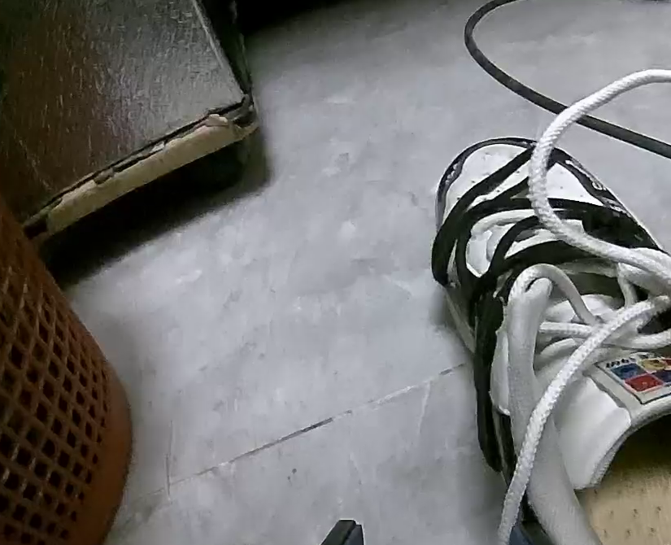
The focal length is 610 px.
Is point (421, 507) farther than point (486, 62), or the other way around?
point (486, 62)

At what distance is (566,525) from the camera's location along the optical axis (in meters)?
0.14

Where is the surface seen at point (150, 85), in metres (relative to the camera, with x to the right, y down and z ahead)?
(-0.117, -0.119, 0.353)

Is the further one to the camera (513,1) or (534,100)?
(513,1)

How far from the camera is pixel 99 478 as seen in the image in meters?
0.28

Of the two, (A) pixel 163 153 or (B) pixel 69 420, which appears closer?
(B) pixel 69 420

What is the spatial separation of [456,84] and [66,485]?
1.257ft

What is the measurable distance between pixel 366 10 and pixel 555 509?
56.2 cm

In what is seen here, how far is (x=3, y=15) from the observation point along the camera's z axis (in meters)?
0.29

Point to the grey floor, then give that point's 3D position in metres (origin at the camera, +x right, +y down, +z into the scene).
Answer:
(298, 329), at (-0.021, 0.031, 0.334)

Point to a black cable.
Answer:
(660, 148)

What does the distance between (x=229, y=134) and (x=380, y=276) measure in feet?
0.45

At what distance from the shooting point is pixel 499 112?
0.41 metres

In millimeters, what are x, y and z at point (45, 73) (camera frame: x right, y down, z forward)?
(-178, -126, 324)

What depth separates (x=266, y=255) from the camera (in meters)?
0.38

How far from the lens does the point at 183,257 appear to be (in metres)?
0.41

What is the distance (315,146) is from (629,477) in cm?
32.4

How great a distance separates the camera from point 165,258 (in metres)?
0.41

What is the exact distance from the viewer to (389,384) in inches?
11.48
